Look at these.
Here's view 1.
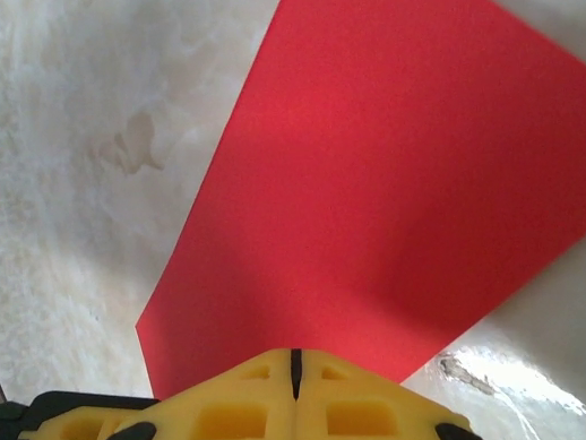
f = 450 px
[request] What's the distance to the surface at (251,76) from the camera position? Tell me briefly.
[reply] Around 5.5 inches.
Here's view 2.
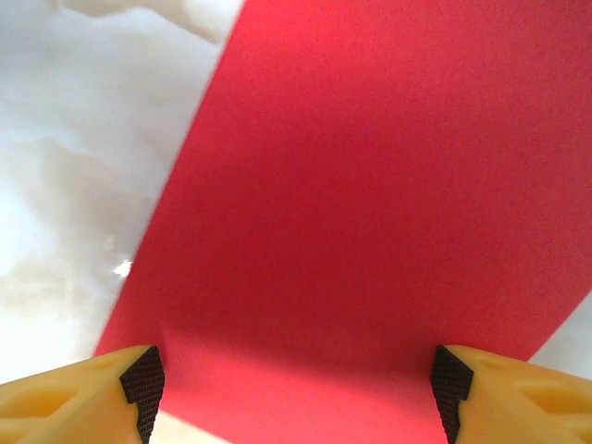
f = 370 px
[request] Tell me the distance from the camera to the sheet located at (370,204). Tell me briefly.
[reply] Close to 3.3 inches.
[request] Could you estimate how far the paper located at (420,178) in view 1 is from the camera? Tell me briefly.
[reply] Depth: 4.1 inches.
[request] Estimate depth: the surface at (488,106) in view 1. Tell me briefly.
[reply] It's about 3.6 inches away.
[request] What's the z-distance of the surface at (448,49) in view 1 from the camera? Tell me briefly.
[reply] 3.7 inches or so.
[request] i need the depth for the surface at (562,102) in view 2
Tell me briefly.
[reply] Roughly 3.0 inches.
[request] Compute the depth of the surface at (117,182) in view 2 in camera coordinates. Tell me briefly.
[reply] Looks like 3.4 inches.
